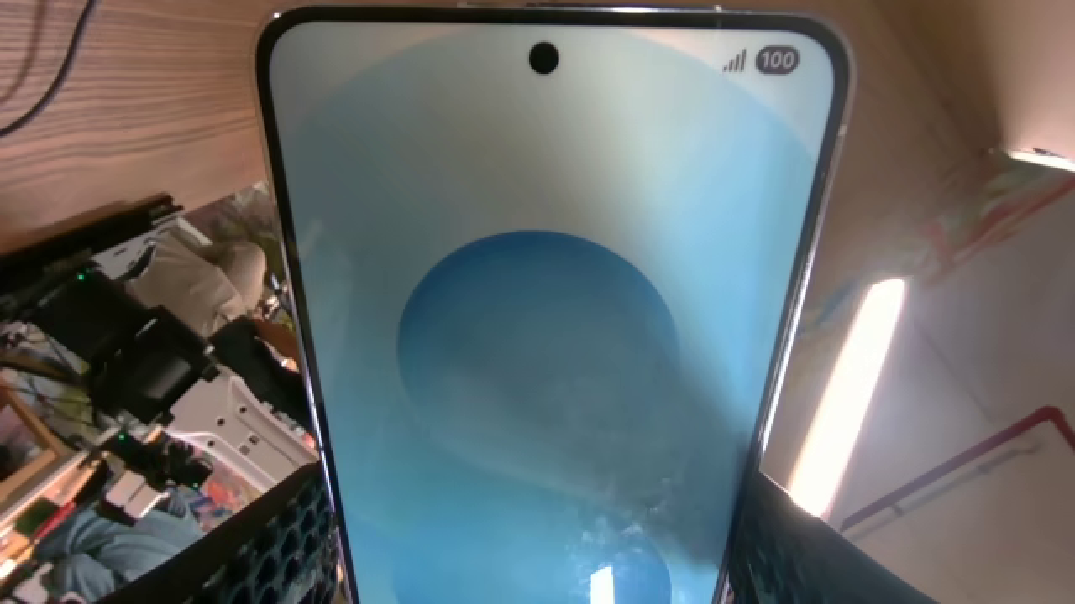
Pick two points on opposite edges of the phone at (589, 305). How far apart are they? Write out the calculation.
True size ≈ 7.1 cm
Opposite edges: (296, 305), (797, 305)
Size in the image = 797 − 296 = 501 px
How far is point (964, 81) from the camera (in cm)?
73.7
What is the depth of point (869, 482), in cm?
221.6
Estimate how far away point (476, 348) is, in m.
0.082
